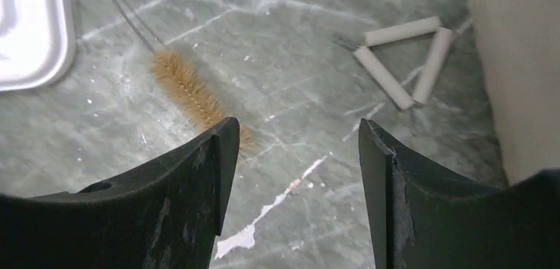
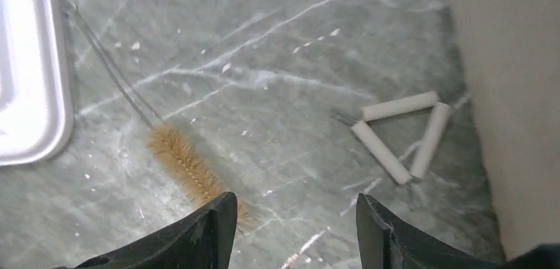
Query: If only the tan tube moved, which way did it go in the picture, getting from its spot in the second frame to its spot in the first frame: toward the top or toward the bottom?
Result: Toward the top
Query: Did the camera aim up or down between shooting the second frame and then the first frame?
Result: Down
